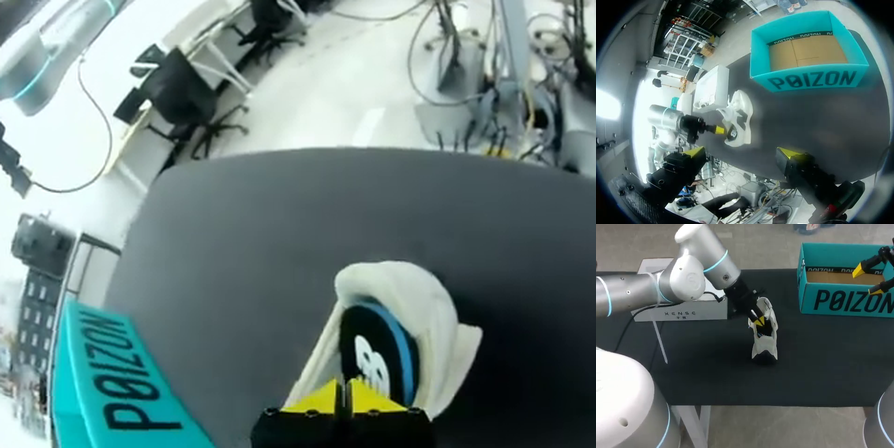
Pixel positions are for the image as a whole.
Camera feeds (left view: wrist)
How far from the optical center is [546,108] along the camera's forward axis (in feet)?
2.116

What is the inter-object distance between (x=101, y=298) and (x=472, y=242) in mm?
3205

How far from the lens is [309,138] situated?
1727mm

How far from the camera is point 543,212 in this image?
0.179 meters

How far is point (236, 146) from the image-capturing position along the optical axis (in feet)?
7.331

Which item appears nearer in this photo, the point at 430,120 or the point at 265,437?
the point at 265,437

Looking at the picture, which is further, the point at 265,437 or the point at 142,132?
the point at 142,132

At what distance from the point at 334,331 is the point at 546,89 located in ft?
3.733

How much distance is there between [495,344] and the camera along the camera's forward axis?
161 millimetres

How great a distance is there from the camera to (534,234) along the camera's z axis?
0.582 feet

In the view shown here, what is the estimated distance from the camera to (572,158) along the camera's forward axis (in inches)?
24.30

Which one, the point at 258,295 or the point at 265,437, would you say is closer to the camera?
the point at 265,437

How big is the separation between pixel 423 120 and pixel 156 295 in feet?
3.221

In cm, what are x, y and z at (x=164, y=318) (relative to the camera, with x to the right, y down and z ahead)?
(-23.1, 14.7, 43.1)

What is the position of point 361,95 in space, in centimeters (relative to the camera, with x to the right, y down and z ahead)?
(35.9, -83.1, 167.2)

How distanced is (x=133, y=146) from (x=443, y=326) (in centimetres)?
306.6

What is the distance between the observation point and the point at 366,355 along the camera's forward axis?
136 millimetres

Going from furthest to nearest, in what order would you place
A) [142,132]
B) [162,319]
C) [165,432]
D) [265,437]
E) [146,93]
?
[142,132] → [146,93] → [162,319] → [165,432] → [265,437]

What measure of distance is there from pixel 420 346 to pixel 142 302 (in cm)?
55.2

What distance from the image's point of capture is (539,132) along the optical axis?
2.383 ft

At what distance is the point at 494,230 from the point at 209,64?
3.307 metres

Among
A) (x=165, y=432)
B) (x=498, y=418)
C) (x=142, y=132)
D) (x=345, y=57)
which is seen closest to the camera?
(x=498, y=418)

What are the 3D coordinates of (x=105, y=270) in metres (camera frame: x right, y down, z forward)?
(-1.992, 0.369, 2.449)
